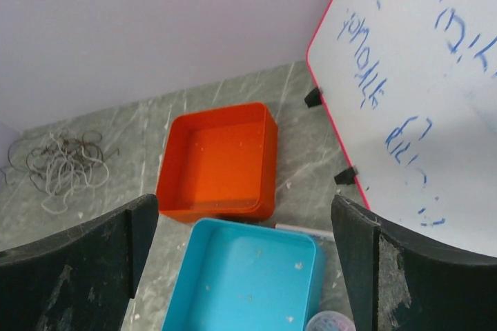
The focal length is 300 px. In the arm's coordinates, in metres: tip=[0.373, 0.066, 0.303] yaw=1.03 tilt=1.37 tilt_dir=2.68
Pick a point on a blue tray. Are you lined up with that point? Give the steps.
Blue tray: pixel (248, 285)
Going straight down, the gripper lands at: (329, 276)
Error right in the image ~ -0.114 m
Error up in the image ~ -0.008 m
Image right, in the arm's axes = (cos(yaw), sin(yaw)) = (cos(1.03), sin(1.03)) = (0.515, 0.857)
Image up, in the arm's axes = (-sin(yaw), cos(yaw)) = (-0.857, 0.515)
Move = error right * image right + error up * image up = -0.114 * (0.515, 0.857) + (-0.008) * (-0.857, 0.515) = (-0.052, -0.102) m
Goal = tip + move = (0.373, 0.066) + (-0.052, -0.102) = (0.321, -0.036) m
Distance to move = sqrt((-0.052)**2 + (-0.102)**2) = 0.114 m
Lined up (within 0.02 m)? 0.114 >= 0.02, so no
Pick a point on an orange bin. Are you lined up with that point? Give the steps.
Orange bin: pixel (218, 170)
Going straight down, the gripper lands at: (329, 276)
Error right in the image ~ -0.172 m
Error up in the image ~ 0.182 m
Image right, in the arm's axes = (cos(yaw), sin(yaw)) = (cos(1.03), sin(1.03)) = (0.515, 0.857)
Image up, in the arm's axes = (-sin(yaw), cos(yaw)) = (-0.857, 0.515)
Move = error right * image right + error up * image up = -0.172 * (0.515, 0.857) + 0.182 * (-0.857, 0.515) = (-0.245, -0.054) m
Goal = tip + move = (0.373, 0.066) + (-0.245, -0.054) = (0.128, 0.012) m
Distance to move = sqrt((-0.245)**2 + (-0.054)**2) = 0.251 m
Lined up (within 0.02 m)? 0.251 >= 0.02, so no
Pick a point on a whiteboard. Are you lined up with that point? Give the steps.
Whiteboard: pixel (425, 67)
Going straight down, the gripper lands at: (329, 276)
Error right in the image ~ 0.137 m
Error up in the image ~ 0.173 m
Image right, in the arm's axes = (cos(yaw), sin(yaw)) = (cos(1.03), sin(1.03)) = (0.515, 0.857)
Image up, in the arm's axes = (-sin(yaw), cos(yaw)) = (-0.857, 0.515)
Move = error right * image right + error up * image up = 0.137 * (0.515, 0.857) + 0.173 * (-0.857, 0.515) = (-0.078, 0.207) m
Goal = tip + move = (0.373, 0.066) + (-0.078, 0.207) = (0.295, 0.273) m
Distance to move = sqrt((-0.078)**2 + 0.207**2) = 0.221 m
Lined up (within 0.02 m)? 0.221 >= 0.02, so no
